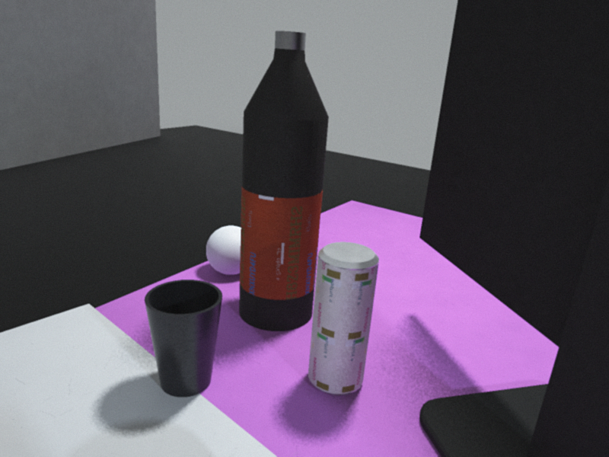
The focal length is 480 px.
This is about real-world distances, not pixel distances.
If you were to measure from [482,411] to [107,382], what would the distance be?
335 millimetres

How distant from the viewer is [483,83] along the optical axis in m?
0.441

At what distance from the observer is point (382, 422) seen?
409mm

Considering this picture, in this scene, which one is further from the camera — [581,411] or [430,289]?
[430,289]

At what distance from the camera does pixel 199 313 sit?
38.7 centimetres

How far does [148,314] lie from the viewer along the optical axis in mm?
397

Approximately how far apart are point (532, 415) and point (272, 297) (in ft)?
0.885

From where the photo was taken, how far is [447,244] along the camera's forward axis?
50.7cm

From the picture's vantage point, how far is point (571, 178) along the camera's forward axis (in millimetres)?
345

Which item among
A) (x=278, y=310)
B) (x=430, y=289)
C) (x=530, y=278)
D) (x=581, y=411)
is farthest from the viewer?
(x=430, y=289)

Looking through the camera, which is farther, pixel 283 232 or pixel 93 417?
pixel 283 232

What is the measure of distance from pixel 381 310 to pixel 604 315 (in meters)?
0.316

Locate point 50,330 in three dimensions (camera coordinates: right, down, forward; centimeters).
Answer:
(-26.8, 10.8, 50.1)

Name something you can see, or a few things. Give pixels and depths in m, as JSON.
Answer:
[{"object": "ball", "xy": [224, 250], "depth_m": 0.618}, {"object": "can", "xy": [342, 317], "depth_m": 0.404}, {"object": "bottle", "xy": [282, 191], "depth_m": 0.474}, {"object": "cup", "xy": [184, 333], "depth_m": 0.390}]

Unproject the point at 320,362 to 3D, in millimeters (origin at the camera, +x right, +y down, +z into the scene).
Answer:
(15, 121, 427)

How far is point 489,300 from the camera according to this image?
63.6 centimetres

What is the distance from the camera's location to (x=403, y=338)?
0.534 m

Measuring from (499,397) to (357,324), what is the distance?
15.4cm
